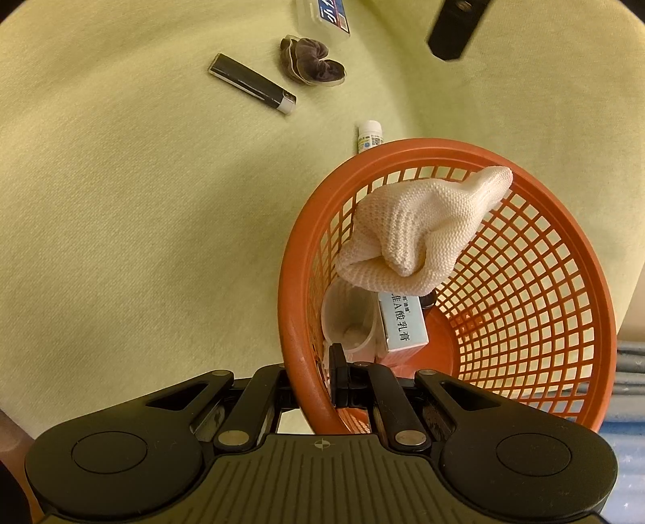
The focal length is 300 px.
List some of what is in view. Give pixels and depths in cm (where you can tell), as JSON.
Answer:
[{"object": "orange basket", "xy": [306, 282]}, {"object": "dark brown scrunchie", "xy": [312, 65], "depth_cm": 21.0}, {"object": "cream knitted glove", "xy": [419, 229]}, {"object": "small white bottle", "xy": [369, 134], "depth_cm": 29.5}, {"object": "yellow-green cover", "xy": [120, 222], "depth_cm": 13.1}, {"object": "white cup", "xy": [348, 318]}]

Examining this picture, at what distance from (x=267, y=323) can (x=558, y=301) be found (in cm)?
20.7

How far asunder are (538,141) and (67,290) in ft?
1.774

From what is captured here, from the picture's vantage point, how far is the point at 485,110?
341 millimetres

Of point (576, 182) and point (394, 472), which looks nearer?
point (394, 472)

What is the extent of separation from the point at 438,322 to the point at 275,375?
0.603ft

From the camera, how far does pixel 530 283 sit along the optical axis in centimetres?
17.4

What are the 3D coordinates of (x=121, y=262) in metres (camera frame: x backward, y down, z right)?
(-0.134, -0.008, -0.109)

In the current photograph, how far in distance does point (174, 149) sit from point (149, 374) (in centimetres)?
13.3

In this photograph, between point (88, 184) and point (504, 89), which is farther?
point (504, 89)

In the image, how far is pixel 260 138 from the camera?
19.7cm

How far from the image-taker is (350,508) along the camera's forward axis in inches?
1.46

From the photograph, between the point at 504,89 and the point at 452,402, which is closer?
the point at 452,402

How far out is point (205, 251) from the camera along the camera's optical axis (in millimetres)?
174

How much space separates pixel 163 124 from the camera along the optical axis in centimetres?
14.1

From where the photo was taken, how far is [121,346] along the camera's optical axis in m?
0.136

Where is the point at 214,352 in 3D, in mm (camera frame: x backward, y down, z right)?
(-183, 49, -73)

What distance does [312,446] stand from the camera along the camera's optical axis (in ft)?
0.179
